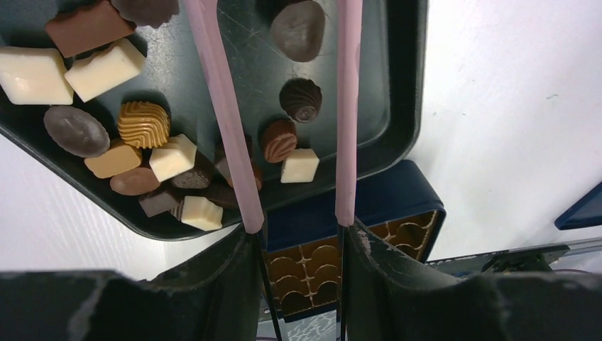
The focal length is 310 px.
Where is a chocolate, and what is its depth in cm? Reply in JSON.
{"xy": [76, 131], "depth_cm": 17.7}
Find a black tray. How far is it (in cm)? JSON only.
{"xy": [170, 84], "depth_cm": 18.9}
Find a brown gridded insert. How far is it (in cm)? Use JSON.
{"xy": [304, 266], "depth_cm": 31.1}
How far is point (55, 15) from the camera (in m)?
0.150
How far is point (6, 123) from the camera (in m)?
0.161
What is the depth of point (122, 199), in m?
0.226
